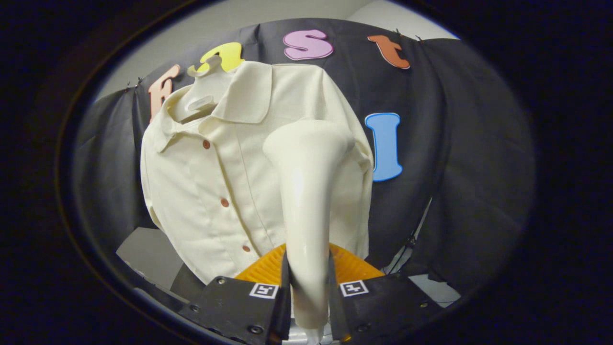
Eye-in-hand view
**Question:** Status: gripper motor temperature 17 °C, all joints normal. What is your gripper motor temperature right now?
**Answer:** 17 °C

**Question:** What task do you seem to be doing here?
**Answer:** Steaming a hanging garment

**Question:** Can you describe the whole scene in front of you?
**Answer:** A cream collared garment with brown buttons hangs in front of a black cloth backdrop decorated with colourful letters. My gripper is holding a smooth, off-white tool that looks like a garment steamer in front of it. The view is rounded with dark edges, as from a fisheye lens.

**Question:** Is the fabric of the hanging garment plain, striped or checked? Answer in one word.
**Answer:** Plain

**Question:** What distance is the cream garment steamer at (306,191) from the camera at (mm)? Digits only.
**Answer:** 110

